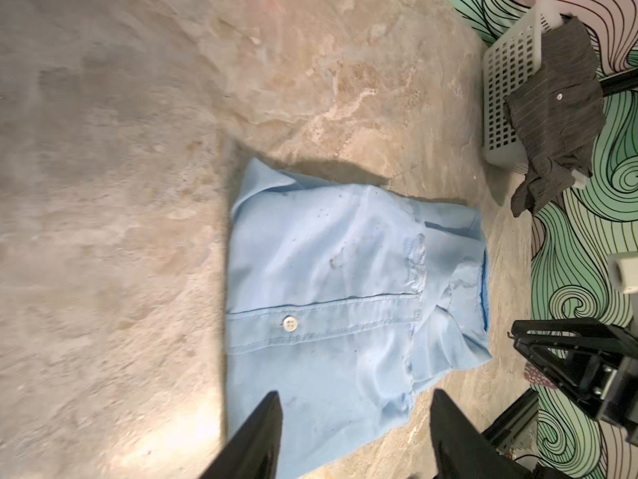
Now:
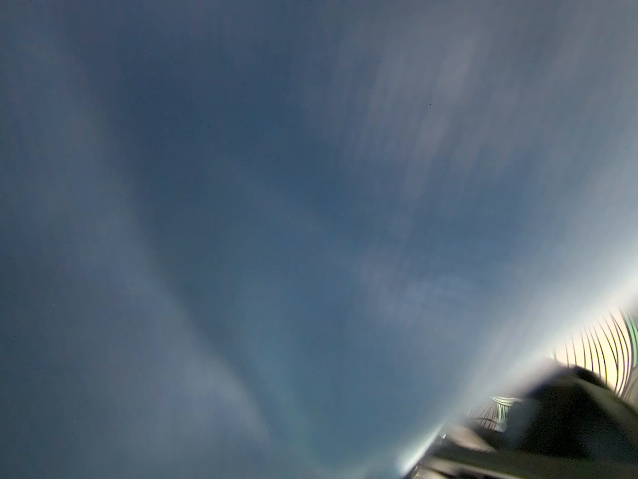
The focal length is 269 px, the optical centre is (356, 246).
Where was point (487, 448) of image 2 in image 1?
on the gripper
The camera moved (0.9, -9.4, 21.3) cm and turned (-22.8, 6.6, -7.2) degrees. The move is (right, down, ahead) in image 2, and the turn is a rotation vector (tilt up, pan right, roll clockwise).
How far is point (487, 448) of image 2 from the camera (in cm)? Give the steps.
In image 1: it moves with the camera, so can't triangulate
Depth by eye ~ 6.7 cm
